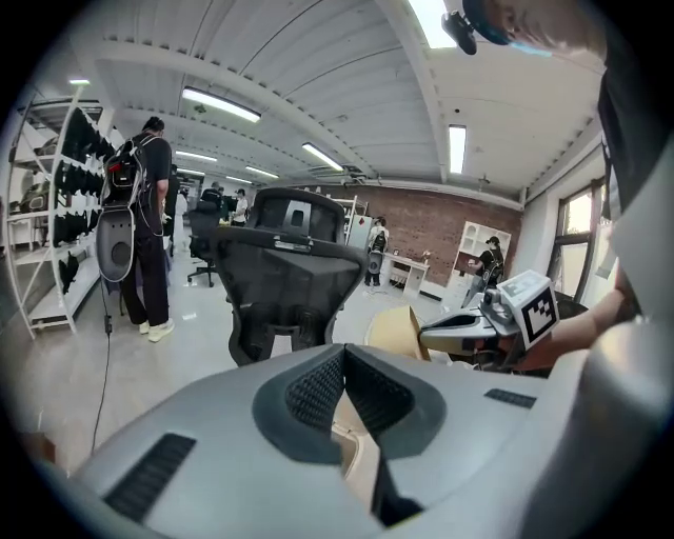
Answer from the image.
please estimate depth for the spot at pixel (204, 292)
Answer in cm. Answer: 167 centimetres
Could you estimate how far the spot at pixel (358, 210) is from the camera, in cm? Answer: 434 centimetres
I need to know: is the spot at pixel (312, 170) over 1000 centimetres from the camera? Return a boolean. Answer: false
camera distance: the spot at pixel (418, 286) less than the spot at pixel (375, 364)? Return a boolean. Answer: false
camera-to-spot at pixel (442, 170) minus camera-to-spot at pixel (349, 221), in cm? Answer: -166 centimetres
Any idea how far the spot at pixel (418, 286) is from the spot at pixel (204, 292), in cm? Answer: 413 centimetres
